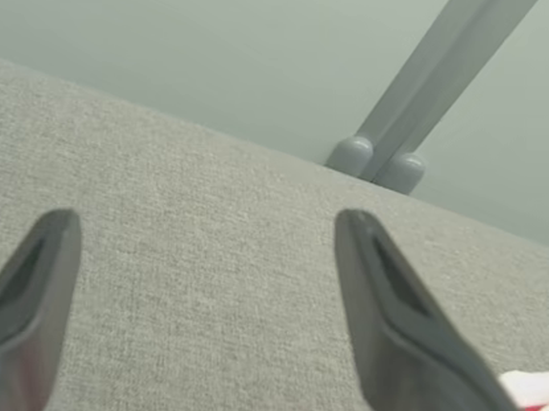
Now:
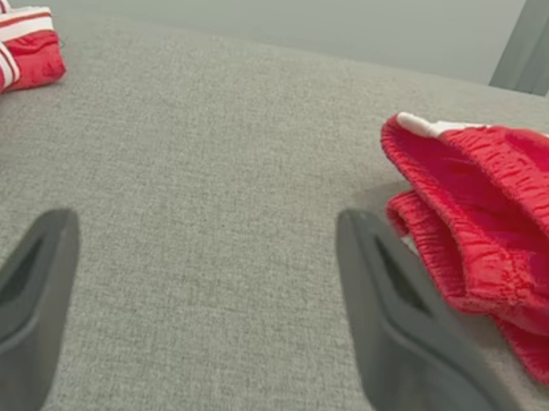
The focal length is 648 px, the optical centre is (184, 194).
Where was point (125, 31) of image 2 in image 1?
out of view
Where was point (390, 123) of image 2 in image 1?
out of view
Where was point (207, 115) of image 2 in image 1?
out of view
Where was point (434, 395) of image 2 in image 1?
on the gripper
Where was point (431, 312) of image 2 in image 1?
on the gripper
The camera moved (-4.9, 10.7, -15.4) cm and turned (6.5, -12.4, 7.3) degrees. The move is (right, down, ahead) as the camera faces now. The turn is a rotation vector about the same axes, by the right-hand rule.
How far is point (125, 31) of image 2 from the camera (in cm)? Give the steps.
Same point in image 1: out of view, so can't triangulate
Depth ≈ 45.0 cm
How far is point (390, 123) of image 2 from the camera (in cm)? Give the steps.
Same point in image 1: out of view, so can't triangulate
Depth ≈ 28.0 cm
